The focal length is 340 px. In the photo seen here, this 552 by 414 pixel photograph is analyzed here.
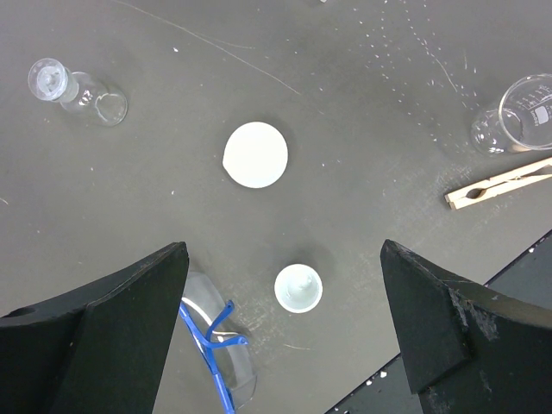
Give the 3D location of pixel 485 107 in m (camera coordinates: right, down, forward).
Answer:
(0.198, -0.097, 0.322)

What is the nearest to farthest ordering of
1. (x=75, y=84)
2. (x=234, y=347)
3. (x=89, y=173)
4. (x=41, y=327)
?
(x=41, y=327)
(x=75, y=84)
(x=234, y=347)
(x=89, y=173)

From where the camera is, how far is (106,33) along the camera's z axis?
1.285 ft

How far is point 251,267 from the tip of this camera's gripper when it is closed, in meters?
0.22

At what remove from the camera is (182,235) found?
37.6cm

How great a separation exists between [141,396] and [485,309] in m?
0.10

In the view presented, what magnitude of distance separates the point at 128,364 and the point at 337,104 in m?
0.31

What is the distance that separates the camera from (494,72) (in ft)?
1.05

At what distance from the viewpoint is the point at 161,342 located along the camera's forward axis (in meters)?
0.12

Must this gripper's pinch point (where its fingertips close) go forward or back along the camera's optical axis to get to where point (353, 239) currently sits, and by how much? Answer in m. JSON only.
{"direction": "forward", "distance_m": 0.195}

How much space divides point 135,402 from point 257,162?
0.27 meters

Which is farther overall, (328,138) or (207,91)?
(207,91)

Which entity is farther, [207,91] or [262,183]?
[207,91]

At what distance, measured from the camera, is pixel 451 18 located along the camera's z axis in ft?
1.07

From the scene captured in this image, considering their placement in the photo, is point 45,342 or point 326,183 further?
point 326,183

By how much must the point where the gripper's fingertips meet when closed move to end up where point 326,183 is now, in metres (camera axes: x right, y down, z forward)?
(0.047, -0.044, 0.199)

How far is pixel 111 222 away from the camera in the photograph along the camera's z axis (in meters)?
0.39

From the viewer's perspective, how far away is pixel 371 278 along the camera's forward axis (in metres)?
0.34

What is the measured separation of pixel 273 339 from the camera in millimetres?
359

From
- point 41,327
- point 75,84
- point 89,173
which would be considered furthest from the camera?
point 89,173

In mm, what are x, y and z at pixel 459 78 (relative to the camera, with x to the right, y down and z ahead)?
(175, -126, 326)

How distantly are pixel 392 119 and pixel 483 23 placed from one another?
124 millimetres

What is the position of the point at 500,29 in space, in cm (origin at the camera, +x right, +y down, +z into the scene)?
(21.1, -17.0, 31.9)

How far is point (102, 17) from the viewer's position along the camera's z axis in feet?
1.29

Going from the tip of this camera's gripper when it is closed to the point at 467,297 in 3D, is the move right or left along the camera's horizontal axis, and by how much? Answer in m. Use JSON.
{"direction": "right", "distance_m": 0.046}

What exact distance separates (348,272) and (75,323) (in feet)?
0.98

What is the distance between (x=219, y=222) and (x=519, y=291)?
0.998 ft
